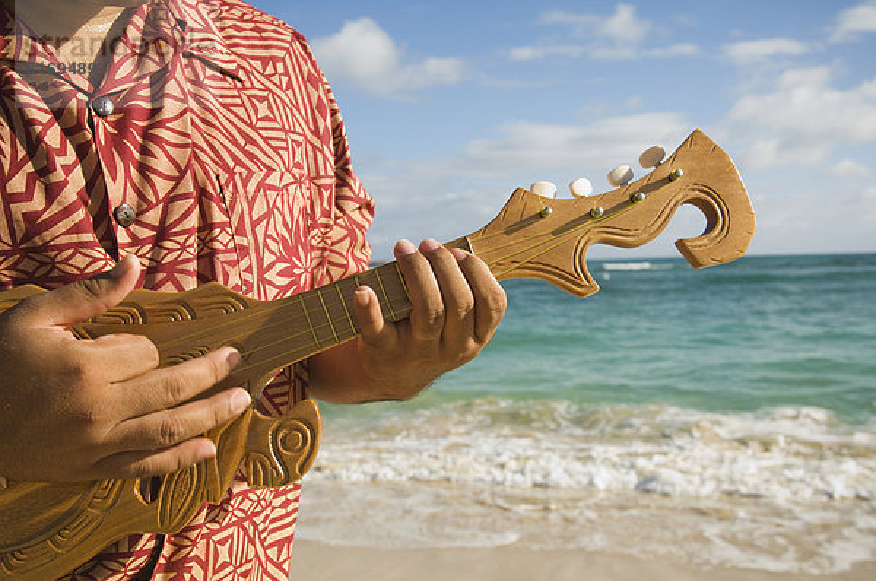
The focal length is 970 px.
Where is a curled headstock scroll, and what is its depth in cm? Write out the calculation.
Location: (621, 221)
Edges: (475, 253), (743, 191)
Size in pixels = √((743 - 475)² + (253 - 191)²) = 275 px
Physical size ≈ 19.0 cm
Distance from the camera = focal length × physical size / size in pixels = 970 × 19.0 / 275 = 67.0 cm
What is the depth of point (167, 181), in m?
0.631
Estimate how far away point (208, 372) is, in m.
0.596
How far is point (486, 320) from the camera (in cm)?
64.1
